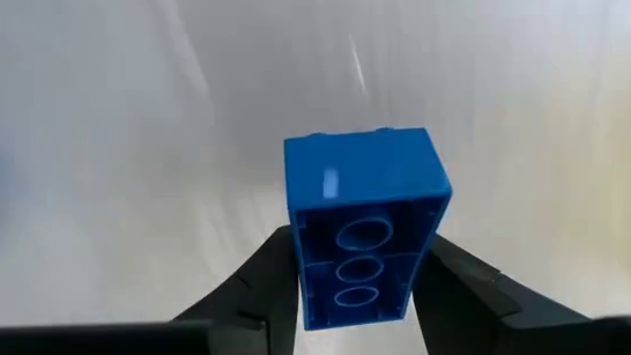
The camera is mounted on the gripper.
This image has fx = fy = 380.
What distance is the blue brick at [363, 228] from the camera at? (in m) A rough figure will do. 0.08
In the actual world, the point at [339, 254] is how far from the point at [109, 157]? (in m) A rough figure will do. 0.08
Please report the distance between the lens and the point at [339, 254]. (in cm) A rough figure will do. 8
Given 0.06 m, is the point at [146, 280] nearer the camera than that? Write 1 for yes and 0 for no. 0
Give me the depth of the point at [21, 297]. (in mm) 134
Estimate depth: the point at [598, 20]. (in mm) 123
